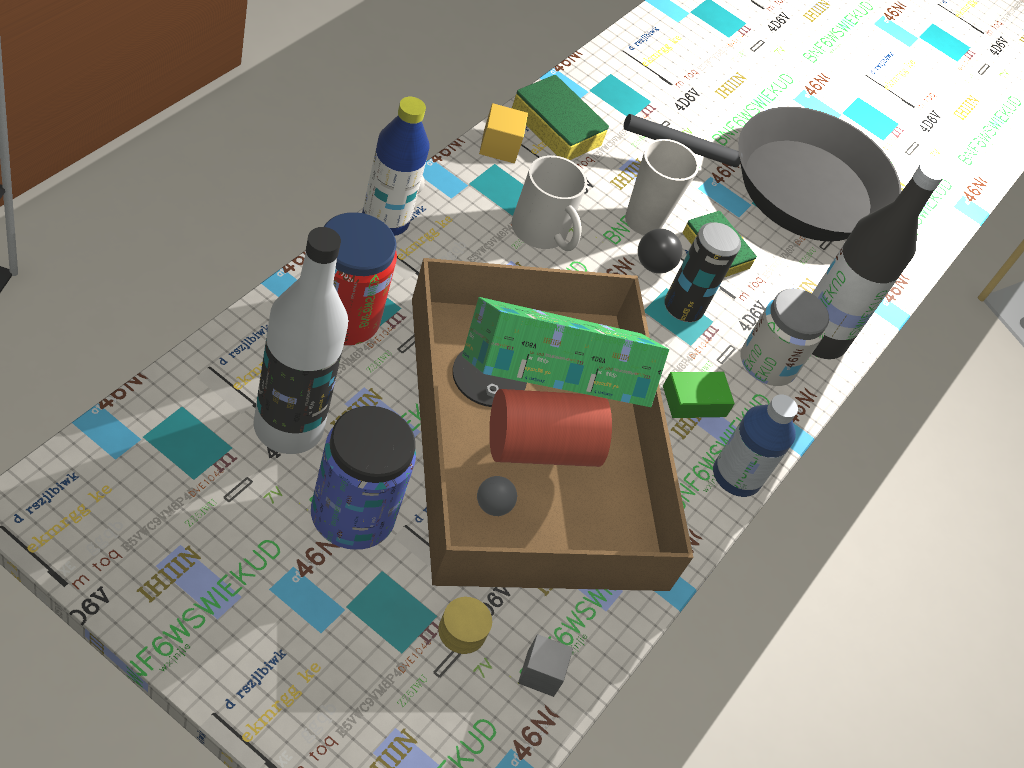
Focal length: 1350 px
Input: Give me the range from the camera to the cube located at 545,665. Roughly is fine.
Output: 4 feet
Input: Give me the range from the camera to the box located at 564,353. Roughly is fine.
Output: 5 feet
Input: Give me the range from the camera to the jar located at 363,477. Roughly is fine.
Output: 4 feet
Input: Give me the range from the camera to the spot at 677,632. Roughly is fine.
Output: 7 feet
Input: Give me the range from the camera to the spot at 63,141. Roughly is fine.
Output: 8 feet
Input: Give me the range from the camera to the mug located at 550,428. Roughly is fine.
Output: 5 feet
